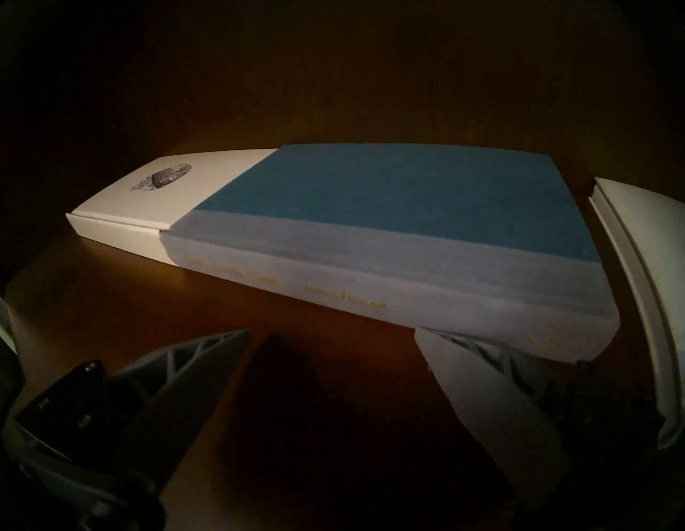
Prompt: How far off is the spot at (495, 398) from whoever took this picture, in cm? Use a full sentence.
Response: The estimated depth of the spot at (495, 398) from the camera is 6.4 centimetres.

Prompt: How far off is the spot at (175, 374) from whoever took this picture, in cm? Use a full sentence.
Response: The estimated depth of the spot at (175, 374) from the camera is 6.8 centimetres.

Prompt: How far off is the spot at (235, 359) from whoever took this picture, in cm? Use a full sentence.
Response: The estimated depth of the spot at (235, 359) from the camera is 10.2 centimetres.

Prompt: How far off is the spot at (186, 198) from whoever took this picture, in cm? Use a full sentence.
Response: The estimated depth of the spot at (186, 198) from the camera is 19.4 centimetres.

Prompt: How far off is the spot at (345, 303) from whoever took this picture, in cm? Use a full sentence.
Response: The estimated depth of the spot at (345, 303) from the camera is 11.9 centimetres.

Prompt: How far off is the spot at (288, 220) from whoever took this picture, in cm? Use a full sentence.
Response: The estimated depth of the spot at (288, 220) from the camera is 13.3 centimetres.

